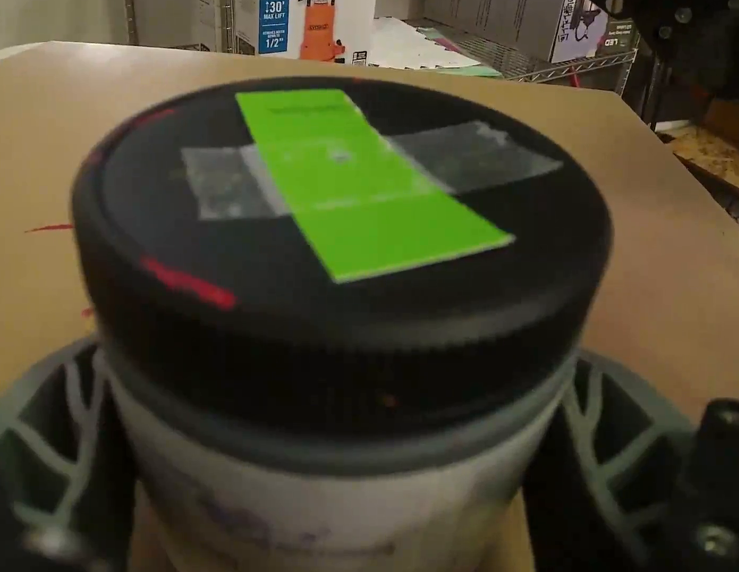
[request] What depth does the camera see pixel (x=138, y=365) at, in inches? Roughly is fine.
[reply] approx. 2in
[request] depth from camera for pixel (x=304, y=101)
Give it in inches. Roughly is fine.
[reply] approx. 3in
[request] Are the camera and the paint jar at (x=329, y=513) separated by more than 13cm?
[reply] no
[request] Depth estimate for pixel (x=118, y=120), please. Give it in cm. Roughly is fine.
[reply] approx. 25cm
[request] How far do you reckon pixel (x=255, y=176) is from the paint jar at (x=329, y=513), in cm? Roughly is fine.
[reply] approx. 4cm
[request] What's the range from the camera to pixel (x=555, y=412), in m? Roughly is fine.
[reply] approx. 0.08m
